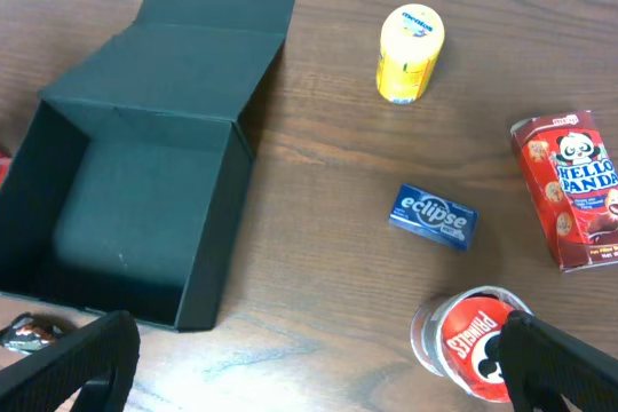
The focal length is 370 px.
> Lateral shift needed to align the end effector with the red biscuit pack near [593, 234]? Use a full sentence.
Lining my fingers up with the red biscuit pack near [593, 234] takes a sideways move of 23.4 centimetres to the right.
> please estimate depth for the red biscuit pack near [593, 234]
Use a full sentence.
The distance between the lens and the red biscuit pack near [593, 234] is 31.3 centimetres.
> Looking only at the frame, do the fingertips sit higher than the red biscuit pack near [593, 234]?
No.
